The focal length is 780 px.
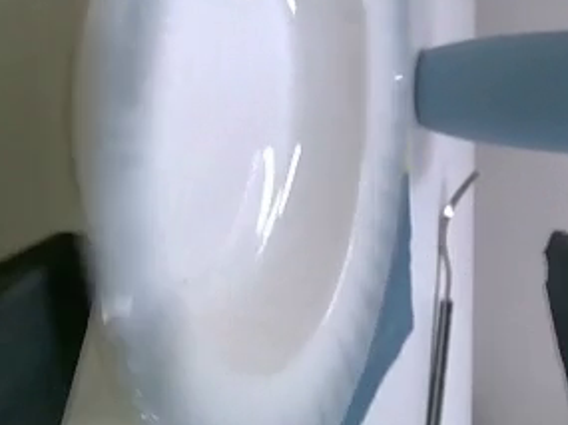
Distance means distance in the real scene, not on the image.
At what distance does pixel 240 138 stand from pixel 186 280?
0.161ft

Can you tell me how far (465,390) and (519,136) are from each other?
1.163 ft

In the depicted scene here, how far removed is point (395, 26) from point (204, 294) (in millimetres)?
133

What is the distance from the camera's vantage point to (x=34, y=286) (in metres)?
0.125

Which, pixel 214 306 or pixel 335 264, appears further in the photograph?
pixel 335 264

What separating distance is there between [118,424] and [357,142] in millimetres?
133

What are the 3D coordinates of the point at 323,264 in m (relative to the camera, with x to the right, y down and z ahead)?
(0.014, 0.017, 0.269)

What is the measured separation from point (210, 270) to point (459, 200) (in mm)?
456

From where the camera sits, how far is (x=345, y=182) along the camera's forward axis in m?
0.283

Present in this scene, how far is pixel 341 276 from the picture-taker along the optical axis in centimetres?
27.2

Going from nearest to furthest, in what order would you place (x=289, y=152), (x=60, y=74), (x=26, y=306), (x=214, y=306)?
(x=26, y=306)
(x=60, y=74)
(x=214, y=306)
(x=289, y=152)

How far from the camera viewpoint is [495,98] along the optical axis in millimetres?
462

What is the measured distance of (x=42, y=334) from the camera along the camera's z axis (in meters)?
0.129

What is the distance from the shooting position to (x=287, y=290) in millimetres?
254

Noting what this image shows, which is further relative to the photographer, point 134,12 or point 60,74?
point 60,74

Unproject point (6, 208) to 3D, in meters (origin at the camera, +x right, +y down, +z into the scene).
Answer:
(-0.055, -0.001, 0.160)

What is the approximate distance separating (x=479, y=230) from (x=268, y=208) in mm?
590

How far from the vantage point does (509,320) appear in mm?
830

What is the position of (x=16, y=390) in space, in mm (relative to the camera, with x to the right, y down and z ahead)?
(-39, 26, 120)

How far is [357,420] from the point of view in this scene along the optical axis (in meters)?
0.403

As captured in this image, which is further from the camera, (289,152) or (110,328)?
(289,152)

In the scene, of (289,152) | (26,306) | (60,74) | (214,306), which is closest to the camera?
(26,306)

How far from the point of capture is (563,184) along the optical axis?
0.765 m
